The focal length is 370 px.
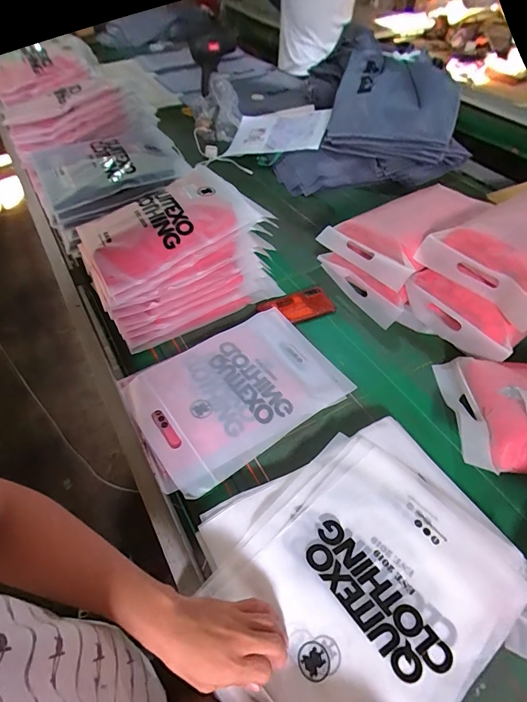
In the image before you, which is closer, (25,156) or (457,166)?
(25,156)

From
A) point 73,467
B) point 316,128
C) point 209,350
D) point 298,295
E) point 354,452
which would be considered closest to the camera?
point 354,452

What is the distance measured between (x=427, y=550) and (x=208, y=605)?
29.0cm

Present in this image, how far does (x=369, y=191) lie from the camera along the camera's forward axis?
46.07 inches

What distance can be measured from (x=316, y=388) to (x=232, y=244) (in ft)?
1.03

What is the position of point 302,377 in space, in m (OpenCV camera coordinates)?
(0.072, 0.051, 0.696)

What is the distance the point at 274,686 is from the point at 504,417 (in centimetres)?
48.6

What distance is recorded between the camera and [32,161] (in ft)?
2.95

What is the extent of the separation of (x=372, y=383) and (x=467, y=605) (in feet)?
1.15

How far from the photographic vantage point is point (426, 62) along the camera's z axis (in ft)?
3.55

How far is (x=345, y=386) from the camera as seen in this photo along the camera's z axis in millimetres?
698

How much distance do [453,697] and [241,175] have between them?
1.22 m

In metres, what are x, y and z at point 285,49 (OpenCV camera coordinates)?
(0.095, -1.322, 1.682)

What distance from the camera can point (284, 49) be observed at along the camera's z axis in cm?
168.6

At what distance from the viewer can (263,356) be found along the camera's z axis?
70.4 cm

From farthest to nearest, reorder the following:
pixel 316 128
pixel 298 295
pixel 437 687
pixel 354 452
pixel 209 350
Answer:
1. pixel 316 128
2. pixel 298 295
3. pixel 209 350
4. pixel 354 452
5. pixel 437 687

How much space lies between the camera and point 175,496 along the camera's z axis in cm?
56.1

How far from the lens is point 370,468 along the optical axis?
0.56 meters

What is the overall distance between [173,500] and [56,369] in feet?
5.24

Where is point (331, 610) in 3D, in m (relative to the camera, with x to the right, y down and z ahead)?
(0.082, 0.315, 0.447)

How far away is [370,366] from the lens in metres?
0.71

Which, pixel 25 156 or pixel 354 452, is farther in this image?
pixel 25 156

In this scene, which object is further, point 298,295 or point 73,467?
point 73,467
